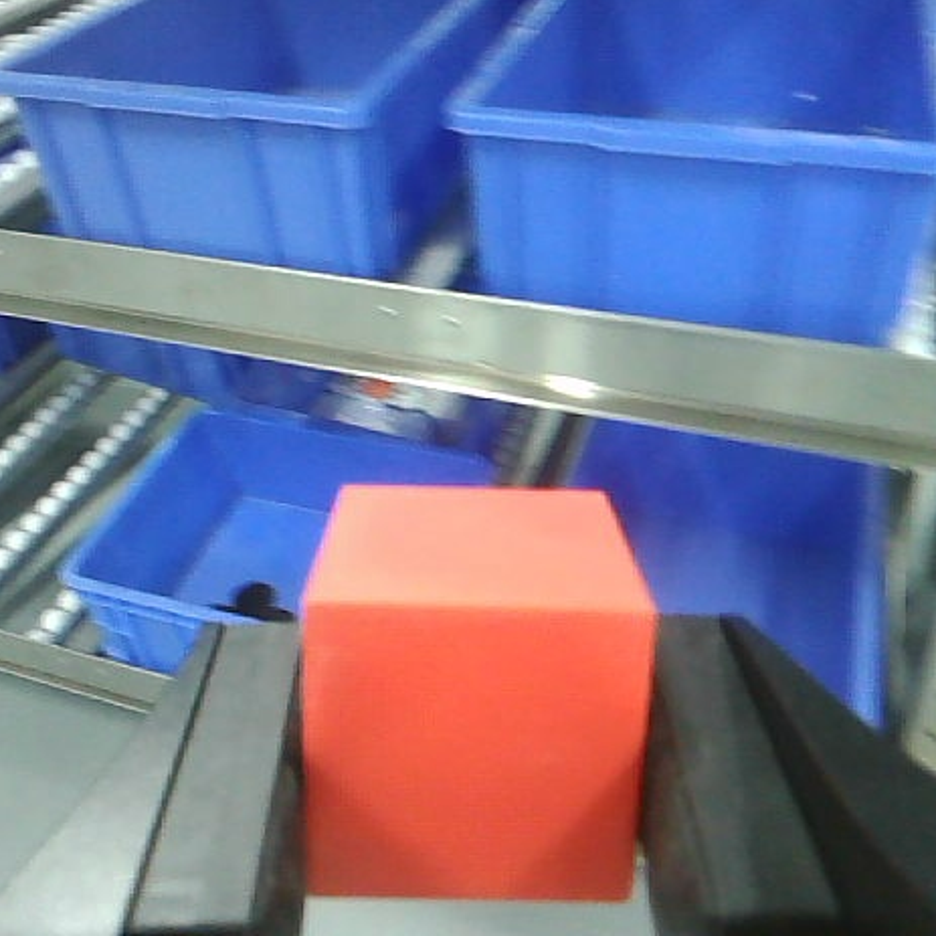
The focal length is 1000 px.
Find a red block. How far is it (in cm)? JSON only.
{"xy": [476, 692], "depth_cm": 9.9}
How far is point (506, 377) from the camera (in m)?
0.83
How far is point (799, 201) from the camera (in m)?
0.72
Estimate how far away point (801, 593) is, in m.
1.42
